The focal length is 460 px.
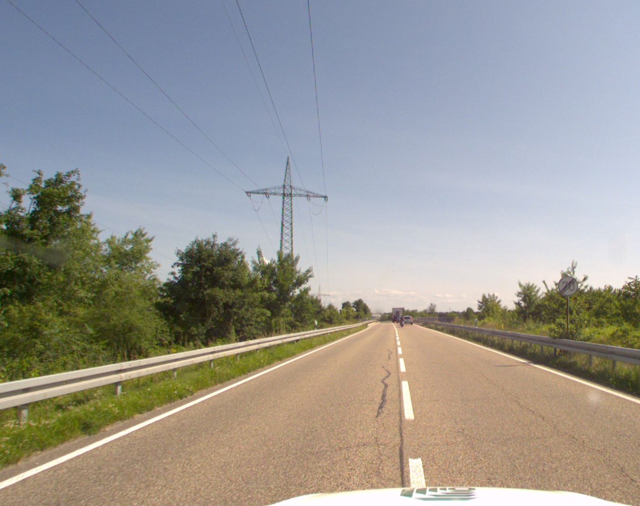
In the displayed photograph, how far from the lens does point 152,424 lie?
700cm

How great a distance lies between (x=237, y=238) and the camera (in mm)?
33583

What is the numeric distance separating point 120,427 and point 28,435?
1.16 metres

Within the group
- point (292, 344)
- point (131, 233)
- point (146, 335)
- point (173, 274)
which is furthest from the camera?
point (131, 233)

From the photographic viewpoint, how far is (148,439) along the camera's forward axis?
625 centimetres

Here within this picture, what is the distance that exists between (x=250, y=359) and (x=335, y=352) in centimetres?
628

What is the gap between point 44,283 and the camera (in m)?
15.6

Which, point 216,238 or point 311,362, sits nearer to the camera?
point 311,362

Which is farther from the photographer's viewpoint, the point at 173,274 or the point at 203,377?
the point at 173,274

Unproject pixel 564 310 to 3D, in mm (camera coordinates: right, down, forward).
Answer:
(16234, 3642, 27868)

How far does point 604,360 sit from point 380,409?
6.21m

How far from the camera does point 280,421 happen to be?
6801 mm

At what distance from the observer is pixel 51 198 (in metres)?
16.3

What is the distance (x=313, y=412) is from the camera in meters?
7.36

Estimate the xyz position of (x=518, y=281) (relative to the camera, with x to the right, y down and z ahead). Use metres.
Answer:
(18.44, 2.39, 40.15)

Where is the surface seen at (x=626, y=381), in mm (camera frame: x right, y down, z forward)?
(5967, 2427, 7746)

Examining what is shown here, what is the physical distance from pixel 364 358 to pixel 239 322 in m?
19.3

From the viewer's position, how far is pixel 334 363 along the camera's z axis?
49.5ft

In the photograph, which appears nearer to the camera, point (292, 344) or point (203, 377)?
point (203, 377)

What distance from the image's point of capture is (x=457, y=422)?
607cm

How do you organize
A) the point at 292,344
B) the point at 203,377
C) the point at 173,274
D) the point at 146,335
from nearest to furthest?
the point at 203,377 < the point at 292,344 < the point at 146,335 < the point at 173,274

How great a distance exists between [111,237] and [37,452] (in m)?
35.4

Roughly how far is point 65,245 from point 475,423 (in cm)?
1401
